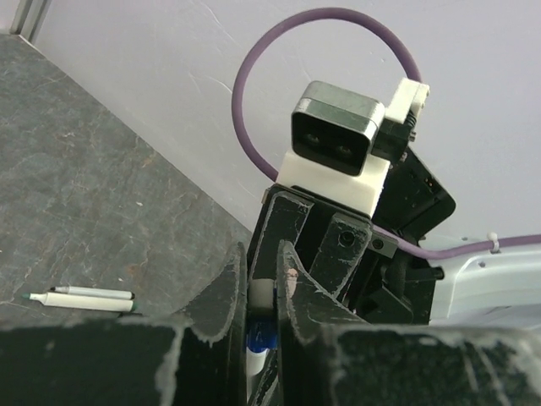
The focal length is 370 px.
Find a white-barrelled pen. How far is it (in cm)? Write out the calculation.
Location: (51, 299)
Opposite edges: (23, 296), (135, 307)
Span in pixels = √((135 - 23)² + (307 - 296)²) = 113 px
Real span ≈ 10.8 cm
Depth = focal length · real span / span in pixels = 370 · 10.8 / 113 = 35.4 cm
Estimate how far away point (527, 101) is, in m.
0.543
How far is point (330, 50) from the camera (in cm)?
57.6
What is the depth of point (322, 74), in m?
0.592
